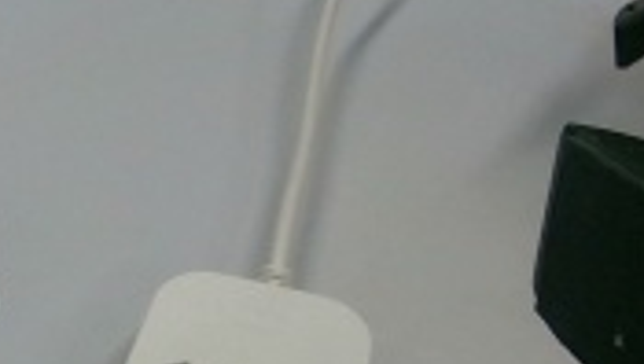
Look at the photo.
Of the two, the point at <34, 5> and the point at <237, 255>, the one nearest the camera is the point at <237, 255>.
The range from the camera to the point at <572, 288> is 10.7cm.
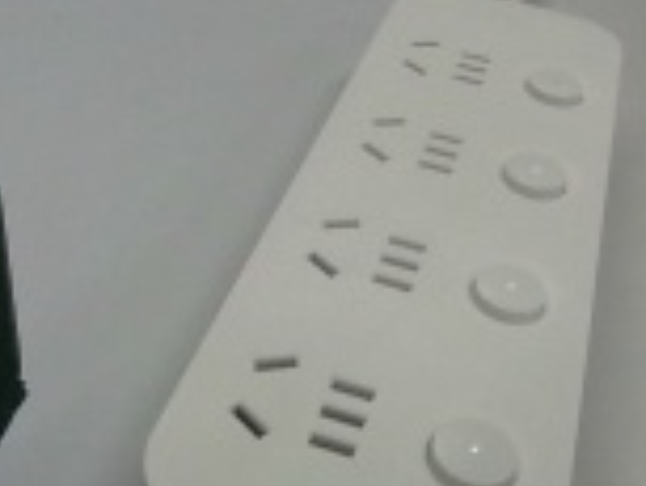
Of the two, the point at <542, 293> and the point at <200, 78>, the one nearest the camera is the point at <542, 293>.
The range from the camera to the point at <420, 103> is 23.3cm.
